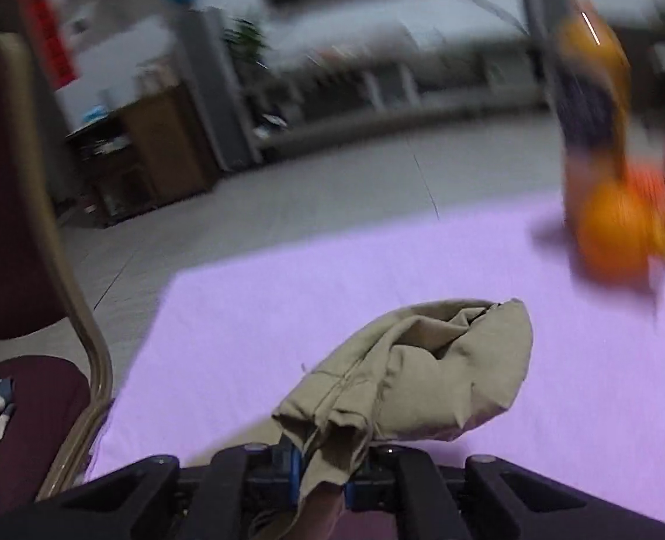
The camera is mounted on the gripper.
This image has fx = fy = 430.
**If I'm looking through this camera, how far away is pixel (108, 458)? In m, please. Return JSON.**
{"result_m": 0.387}

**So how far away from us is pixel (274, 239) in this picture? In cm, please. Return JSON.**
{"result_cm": 162.4}

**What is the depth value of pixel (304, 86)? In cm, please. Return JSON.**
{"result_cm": 224.7}

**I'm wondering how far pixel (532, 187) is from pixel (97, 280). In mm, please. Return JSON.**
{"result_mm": 1910}

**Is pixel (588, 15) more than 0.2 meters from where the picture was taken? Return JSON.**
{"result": true}

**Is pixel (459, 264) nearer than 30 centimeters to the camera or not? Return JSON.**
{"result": false}

